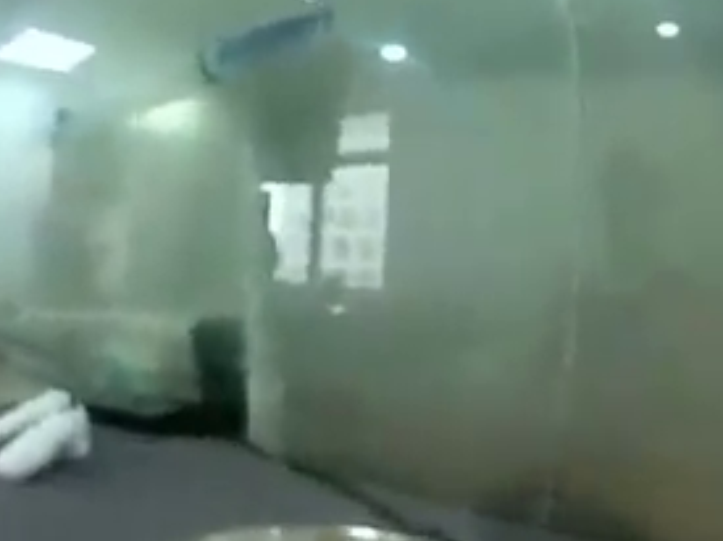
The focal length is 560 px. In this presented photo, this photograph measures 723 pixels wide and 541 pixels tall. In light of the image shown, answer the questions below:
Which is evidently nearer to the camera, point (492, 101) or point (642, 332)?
point (642, 332)

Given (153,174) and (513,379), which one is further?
(153,174)

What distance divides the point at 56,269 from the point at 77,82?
40.6 cm

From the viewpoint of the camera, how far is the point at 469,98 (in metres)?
0.554

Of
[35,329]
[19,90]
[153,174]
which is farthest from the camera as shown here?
[19,90]

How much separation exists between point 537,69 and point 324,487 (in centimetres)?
47.3

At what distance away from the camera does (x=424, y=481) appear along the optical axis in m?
0.569

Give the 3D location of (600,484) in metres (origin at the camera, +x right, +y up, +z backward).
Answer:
(0.236, -0.190, -0.464)

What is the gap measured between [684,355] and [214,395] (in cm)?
60.9

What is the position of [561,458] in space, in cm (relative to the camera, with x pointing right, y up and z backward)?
(20.0, -17.1, -48.9)

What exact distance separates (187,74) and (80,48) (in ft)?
1.363

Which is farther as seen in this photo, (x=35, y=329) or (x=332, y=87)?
(x=35, y=329)

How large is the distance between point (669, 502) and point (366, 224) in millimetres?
431

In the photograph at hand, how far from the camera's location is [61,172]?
3.385 ft

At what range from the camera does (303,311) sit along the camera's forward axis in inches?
26.43

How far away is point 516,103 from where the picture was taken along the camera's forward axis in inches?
20.70

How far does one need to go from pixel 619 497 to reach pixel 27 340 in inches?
47.49

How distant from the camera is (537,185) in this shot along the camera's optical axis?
51.4cm

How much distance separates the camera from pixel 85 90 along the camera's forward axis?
0.983 m

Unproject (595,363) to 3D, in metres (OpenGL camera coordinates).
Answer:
(0.221, -0.078, -0.478)

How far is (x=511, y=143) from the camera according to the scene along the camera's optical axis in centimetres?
52.9

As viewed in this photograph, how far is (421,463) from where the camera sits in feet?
1.882

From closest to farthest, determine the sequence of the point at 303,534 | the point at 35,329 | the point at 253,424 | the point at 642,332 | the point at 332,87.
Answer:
the point at 303,534 < the point at 642,332 < the point at 332,87 < the point at 253,424 < the point at 35,329
